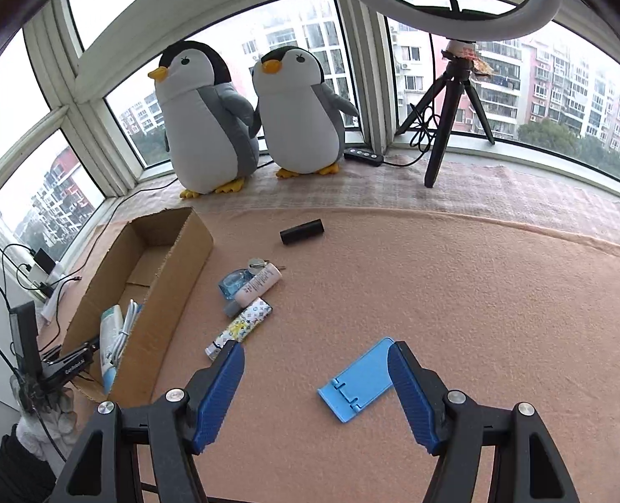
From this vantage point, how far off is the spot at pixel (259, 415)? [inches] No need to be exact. ~7 in
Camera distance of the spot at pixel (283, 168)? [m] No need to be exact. ~0.43 m
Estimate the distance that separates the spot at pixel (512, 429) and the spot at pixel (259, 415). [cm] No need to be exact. ~20 cm
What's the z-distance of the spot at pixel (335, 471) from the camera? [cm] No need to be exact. ~14 cm
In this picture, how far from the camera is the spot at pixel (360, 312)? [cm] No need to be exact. ~23 cm
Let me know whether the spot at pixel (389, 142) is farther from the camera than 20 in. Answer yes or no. no
